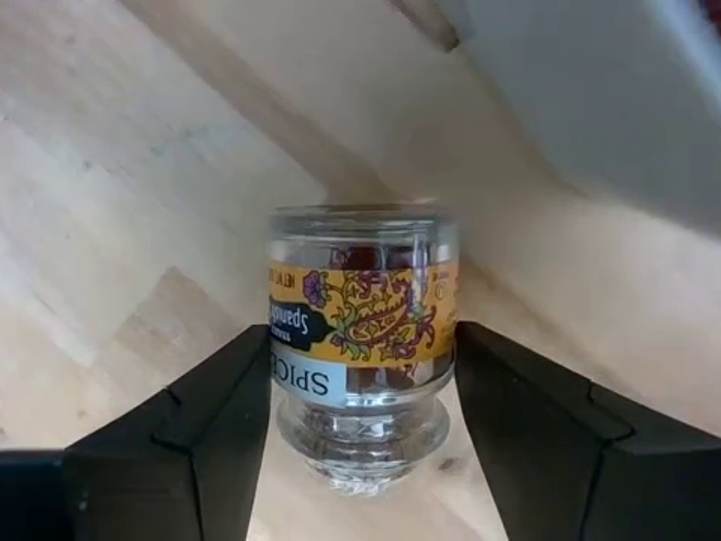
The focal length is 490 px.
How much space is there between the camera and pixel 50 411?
0.454 ft

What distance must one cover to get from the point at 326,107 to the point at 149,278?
6.6cm

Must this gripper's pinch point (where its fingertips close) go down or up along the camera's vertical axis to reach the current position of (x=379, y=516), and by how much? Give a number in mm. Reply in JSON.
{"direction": "down", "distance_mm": 52}

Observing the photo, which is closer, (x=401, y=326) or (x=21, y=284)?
(x=401, y=326)

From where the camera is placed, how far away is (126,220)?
4.99 inches

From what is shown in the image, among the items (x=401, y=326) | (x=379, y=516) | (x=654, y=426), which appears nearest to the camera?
(x=654, y=426)

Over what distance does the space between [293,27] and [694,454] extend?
0.113 meters

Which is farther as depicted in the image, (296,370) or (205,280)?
(205,280)

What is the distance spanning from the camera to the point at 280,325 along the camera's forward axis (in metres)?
0.096

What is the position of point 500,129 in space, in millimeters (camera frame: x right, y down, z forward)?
(33, -34, 118)

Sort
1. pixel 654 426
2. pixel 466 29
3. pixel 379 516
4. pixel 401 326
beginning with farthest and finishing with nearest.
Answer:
pixel 379 516 > pixel 466 29 > pixel 401 326 > pixel 654 426

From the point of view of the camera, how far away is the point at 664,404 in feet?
0.421

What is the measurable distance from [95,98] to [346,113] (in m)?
0.066

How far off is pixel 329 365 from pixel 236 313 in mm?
49

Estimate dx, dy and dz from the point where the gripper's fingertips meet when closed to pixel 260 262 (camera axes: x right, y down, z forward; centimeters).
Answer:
(-2.9, -2.0, 1.7)

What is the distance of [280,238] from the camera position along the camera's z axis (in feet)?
0.312

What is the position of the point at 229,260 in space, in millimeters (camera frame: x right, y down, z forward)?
(-35, -3, 127)

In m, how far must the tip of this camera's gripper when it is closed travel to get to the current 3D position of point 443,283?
0.025

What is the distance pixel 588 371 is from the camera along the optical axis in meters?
0.128

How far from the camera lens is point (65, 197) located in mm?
127

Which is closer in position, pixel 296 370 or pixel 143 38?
pixel 296 370

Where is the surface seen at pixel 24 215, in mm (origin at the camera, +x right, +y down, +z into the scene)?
(-94, -15, 128)

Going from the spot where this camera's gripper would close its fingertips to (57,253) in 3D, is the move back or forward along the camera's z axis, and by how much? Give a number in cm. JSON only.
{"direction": "forward", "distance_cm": 2.0}

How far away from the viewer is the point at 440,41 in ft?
0.378

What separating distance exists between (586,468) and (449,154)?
78 mm

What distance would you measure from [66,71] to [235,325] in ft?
0.262

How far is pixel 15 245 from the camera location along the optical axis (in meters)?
0.130
